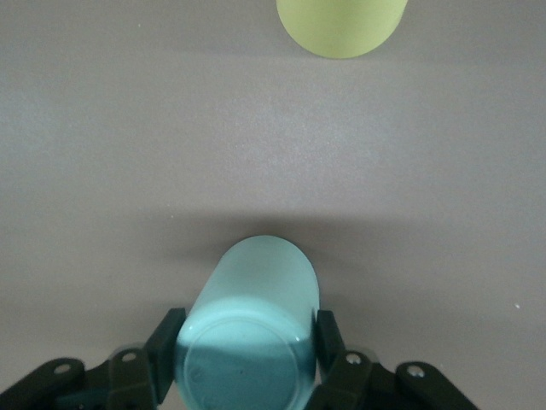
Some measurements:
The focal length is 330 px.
1. how far away is pixel (441, 34) from the camera in this shot
A: 10 cm
B: 5 cm
C: 19 cm
C
2. how far away is the table at (256, 154) from the camera in this shot
A: 37 cm
B: 6 cm
C: 20 cm
D: 11 cm
C
3. how far away is pixel (132, 187) from the camera in this shot
A: 32 cm
B: 21 cm
C: 50 cm
D: 77 cm
B
4. how far away is pixel (533, 159) from the camera in this shot
A: 19 cm
B: 13 cm
A
5. how far away is pixel (388, 120) from the camera in this shot
A: 11 cm
B: 19 cm
B
6. how far away is pixel (152, 123) from the camera in this shot
A: 35 cm
B: 20 cm
B
7. How much distance separates the camera from pixel (373, 102)?
A: 35 cm
B: 114 cm
C: 19 cm
D: 63 cm
C
8. Measure the table at (256, 154) to pixel (132, 187), straight line.
A: 8 cm
B: 4 cm
C: 15 cm
A
